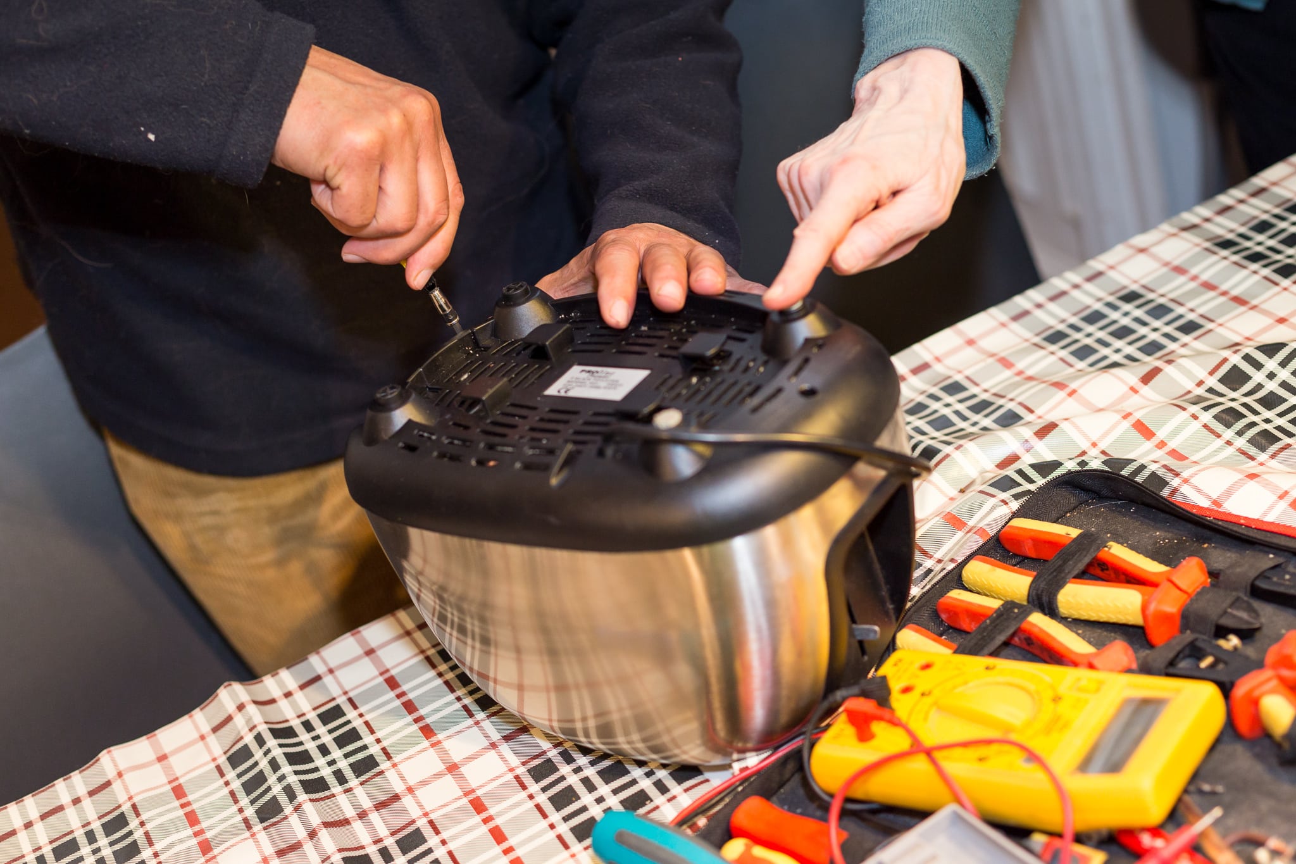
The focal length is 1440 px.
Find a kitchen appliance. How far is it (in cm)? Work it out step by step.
Location: (650, 516)
Edges: (346, 473), (910, 550)
Span in pixels = sqrt((910 - 346)^2 + (550 - 473)^2) = 569 px
Real span: about 25.7 cm
Distance = focal length * real span / span in pixels = 1440 * 25.7 / 569 = 65.0 cm
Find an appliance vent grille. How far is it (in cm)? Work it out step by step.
Location: (586, 426)
Edges: (397, 437), (780, 364)
Span in pixels = sqrt((780 - 397)^2 + (437 - 364)^2) = 390 px
Real span: about 18.4 cm
Distance = focal length * real span / span in pixels = 1440 * 18.4 / 390 = 67.9 cm
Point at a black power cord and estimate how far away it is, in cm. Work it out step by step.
Location: (783, 440)
Edges: (612, 428), (931, 466)
Span in pixels = sqrt((931 - 612)^2 + (466 - 428)^2) = 321 px
Real span: about 13.5 cm
Distance = focal length * real span / span in pixels = 1440 * 13.5 / 321 = 60.6 cm
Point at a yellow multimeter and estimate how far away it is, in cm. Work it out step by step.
Location: (1040, 713)
Edges: (822, 740), (1210, 744)
Span in pixels = sqrt((1210 - 822)^2 + (744 - 740)^2) = 388 px
Real span: about 16.8 cm
Distance = focal length * real span / span in pixels = 1440 * 16.8 / 388 = 62.4 cm
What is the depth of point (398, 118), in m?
0.78
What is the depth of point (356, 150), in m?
0.77
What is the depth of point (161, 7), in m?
0.77
